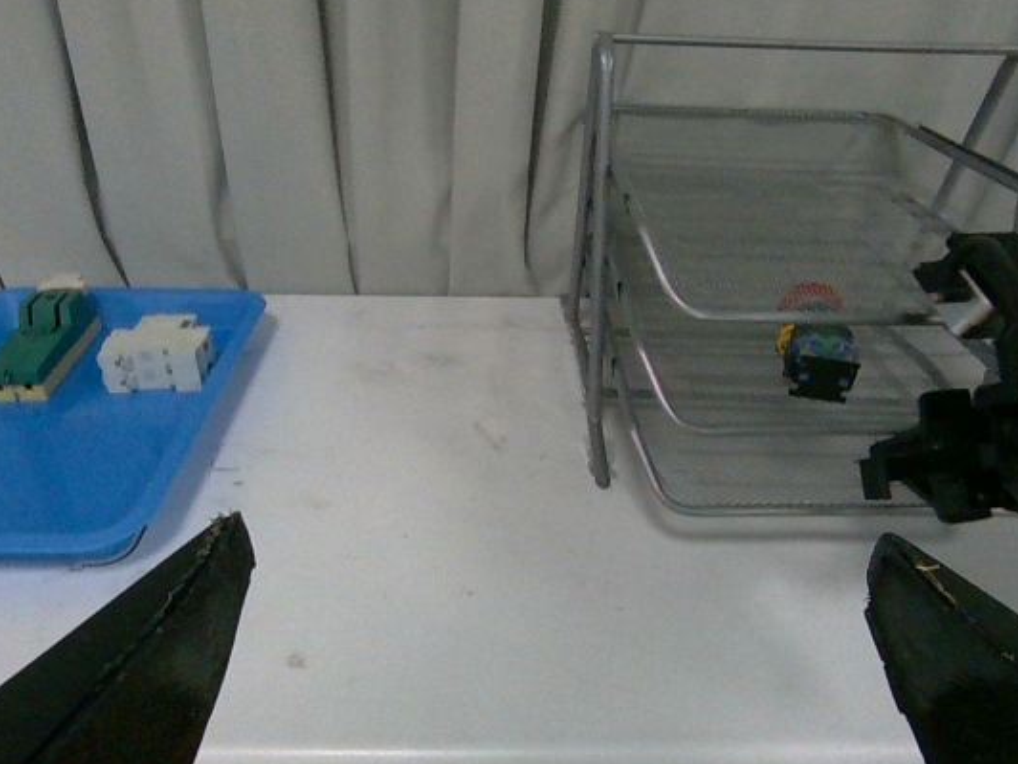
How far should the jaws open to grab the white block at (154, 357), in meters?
about 0.084 m
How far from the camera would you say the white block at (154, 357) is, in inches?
about 23.0 in
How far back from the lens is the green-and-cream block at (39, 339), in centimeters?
about 60.9 cm
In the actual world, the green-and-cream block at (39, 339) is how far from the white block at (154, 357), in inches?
about 4.2 in
